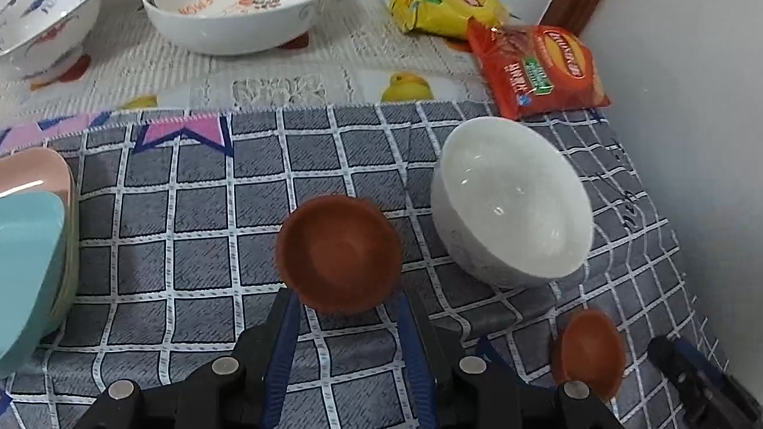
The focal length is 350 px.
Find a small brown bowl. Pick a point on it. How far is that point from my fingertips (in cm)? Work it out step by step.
Where the fingertips would meet: at (347, 302), depth ≈ 13.1 cm
Small brown bowl: at (339, 250), depth ≈ 21.8 cm
Ahead = object depth − fingertip depth = 21.8 − 13.1 = 8.7 cm
Right of the fingertips ≈ -0.5 cm
Down from the fingertips ≈ -1.0 cm
Distance = √(ahead² + right² + down²) = √(8.7² + (-0.5)² + (-1.0)²) = 8.8 cm
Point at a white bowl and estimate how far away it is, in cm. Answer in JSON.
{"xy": [511, 205], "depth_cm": 24.6}
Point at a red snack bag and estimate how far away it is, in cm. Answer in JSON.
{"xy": [533, 68], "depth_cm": 30.3}
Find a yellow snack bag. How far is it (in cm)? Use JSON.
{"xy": [422, 0], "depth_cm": 33.3}
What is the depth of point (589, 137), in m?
0.351
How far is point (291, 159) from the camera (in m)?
0.254
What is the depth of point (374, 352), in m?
0.182
